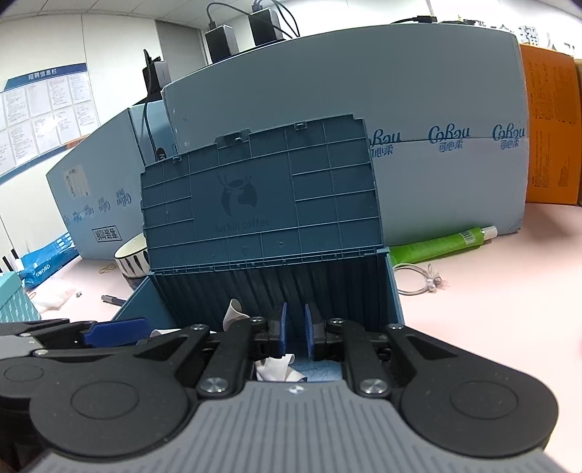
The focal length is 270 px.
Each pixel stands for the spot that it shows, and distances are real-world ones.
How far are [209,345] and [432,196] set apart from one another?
30.5cm

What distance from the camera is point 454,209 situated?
0.980 ft

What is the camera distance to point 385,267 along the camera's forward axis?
7.23 inches

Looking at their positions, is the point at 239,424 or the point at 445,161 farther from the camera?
the point at 445,161

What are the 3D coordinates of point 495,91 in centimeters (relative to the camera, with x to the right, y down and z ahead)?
(23.8, -17.6, 21.5)

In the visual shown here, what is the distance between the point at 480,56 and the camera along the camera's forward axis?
200 mm

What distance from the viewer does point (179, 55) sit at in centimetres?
284.0

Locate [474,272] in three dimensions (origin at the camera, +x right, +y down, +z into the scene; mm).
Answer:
(210, 37, 262)

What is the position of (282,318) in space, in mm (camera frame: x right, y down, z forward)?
(-5, 32, 108)

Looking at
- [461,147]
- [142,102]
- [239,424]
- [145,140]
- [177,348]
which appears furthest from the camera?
[142,102]

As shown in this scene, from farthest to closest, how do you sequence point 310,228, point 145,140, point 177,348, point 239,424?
point 145,140, point 310,228, point 177,348, point 239,424

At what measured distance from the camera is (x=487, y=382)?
0.157 feet

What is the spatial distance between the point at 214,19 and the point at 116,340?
4.588m

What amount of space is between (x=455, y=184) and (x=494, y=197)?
0.213 ft

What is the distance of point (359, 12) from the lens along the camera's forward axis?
8.988 feet

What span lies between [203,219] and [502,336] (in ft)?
0.936

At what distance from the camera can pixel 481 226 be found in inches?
11.84

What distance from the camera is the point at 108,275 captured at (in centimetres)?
47.6

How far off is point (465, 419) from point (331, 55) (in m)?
0.317

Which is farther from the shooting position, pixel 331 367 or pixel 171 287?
pixel 171 287

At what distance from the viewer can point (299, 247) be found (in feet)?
0.650

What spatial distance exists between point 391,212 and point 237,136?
0.210 meters

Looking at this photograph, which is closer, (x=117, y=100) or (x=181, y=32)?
(x=117, y=100)
